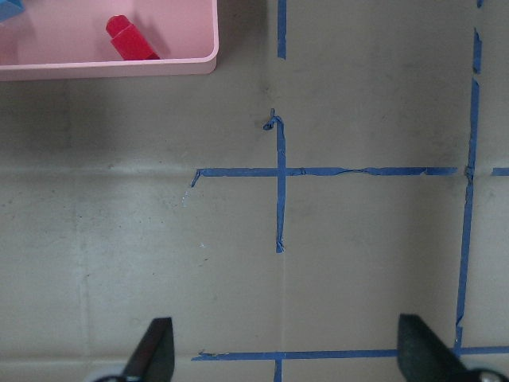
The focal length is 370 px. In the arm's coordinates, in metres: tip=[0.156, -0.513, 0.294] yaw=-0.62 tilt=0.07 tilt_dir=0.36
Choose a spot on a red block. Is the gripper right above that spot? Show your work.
Red block: pixel (128, 40)
Spot straight below the gripper: (257, 224)
Error right in the picture ≈ -0.135 m
Error up in the picture ≈ 0.210 m
Picture right, in the arm's axes = (cos(yaw), sin(yaw)) = (cos(-0.62), sin(-0.62)) = (0.814, -0.581)
Picture up, in the arm's axes = (-sin(yaw), cos(yaw)) = (0.581, 0.814)
Move = error right × picture right + error up × picture up = -0.135 × (0.814, -0.581) + 0.210 × (0.581, 0.814) = (0.012, 0.249) m
Goal = tip + move = (0.156, -0.513) + (0.012, 0.249) = (0.168, -0.264) m
Distance to move = √(0.012² + 0.249²) = 0.249 m
Lined up (within 0.02 m)? 0.249 ≥ 0.02, so no
